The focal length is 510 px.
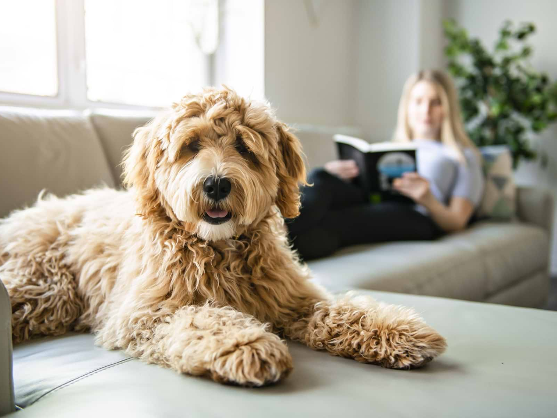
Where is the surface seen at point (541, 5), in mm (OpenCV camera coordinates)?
(2485, -1929, 4833)

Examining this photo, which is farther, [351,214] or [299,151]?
[351,214]

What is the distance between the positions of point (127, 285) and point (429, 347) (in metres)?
0.78

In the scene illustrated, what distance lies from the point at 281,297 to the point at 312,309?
92 mm

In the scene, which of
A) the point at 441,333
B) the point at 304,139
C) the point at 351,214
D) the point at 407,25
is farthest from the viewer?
the point at 407,25

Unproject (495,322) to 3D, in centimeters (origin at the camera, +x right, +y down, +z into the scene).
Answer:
(63, 33, 147)

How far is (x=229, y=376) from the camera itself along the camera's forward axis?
998 millimetres

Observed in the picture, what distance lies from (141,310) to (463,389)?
0.76 m

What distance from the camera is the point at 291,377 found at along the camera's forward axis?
108 centimetres

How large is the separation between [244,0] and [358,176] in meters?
1.67

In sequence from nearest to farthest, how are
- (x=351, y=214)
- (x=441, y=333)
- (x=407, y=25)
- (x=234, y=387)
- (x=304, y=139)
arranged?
(x=234, y=387), (x=441, y=333), (x=351, y=214), (x=304, y=139), (x=407, y=25)

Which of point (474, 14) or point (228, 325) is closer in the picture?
point (228, 325)

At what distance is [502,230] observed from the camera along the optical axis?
3.44 metres

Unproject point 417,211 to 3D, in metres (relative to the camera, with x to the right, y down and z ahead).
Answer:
(0.85, 0.01, 3.12)

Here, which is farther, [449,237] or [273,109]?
[449,237]

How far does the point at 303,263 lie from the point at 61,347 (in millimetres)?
1245

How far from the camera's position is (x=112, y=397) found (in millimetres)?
984

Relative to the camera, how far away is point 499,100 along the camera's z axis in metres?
4.45

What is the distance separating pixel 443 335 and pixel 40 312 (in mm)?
1129

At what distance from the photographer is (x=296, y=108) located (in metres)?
4.31

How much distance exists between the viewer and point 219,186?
4.03ft

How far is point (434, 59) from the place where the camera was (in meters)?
5.19

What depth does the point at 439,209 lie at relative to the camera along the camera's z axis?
3228 mm
